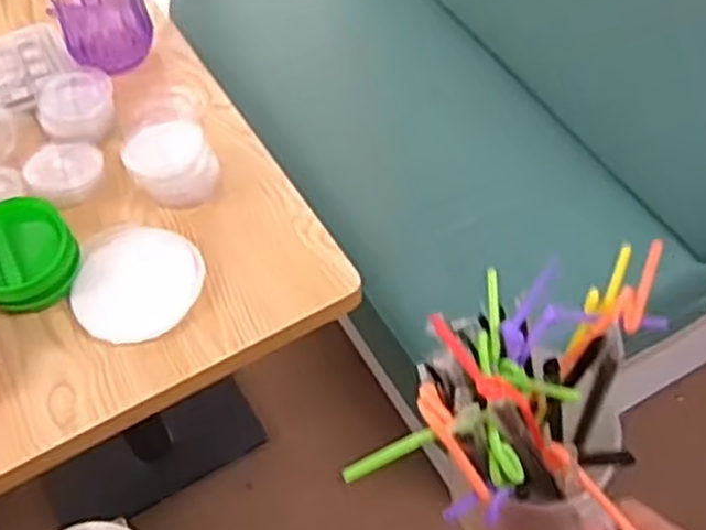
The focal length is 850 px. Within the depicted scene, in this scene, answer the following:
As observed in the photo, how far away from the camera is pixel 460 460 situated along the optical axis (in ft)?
1.616

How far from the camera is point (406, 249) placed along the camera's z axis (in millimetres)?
1424

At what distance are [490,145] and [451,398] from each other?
97.0 cm

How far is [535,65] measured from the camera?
4.596ft

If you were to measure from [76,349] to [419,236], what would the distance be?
647 mm

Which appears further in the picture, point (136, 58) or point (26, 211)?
point (136, 58)

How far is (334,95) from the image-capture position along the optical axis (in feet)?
5.293

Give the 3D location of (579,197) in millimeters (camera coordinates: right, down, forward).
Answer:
(364, -108, 1361)

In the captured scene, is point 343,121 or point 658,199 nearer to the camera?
point 658,199

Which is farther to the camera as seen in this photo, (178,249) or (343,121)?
(343,121)

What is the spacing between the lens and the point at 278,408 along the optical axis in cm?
165.2

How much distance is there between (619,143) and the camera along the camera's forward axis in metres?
1.301

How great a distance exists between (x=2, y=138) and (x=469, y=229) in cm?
72.1

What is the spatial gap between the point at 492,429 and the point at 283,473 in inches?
47.33

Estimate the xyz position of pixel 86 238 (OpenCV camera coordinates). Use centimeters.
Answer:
(-32.9, -3.3, 104.8)

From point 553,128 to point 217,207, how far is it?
0.621m

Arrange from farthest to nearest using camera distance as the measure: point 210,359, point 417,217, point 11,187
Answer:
point 417,217 > point 11,187 > point 210,359

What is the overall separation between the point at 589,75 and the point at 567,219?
227 millimetres

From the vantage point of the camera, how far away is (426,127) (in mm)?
1501

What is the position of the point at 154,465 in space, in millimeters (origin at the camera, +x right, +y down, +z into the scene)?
(-370, 374, 1584)

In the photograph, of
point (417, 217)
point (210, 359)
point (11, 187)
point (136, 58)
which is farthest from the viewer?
point (417, 217)

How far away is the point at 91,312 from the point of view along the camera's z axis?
3.210 feet

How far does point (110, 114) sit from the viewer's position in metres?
1.167
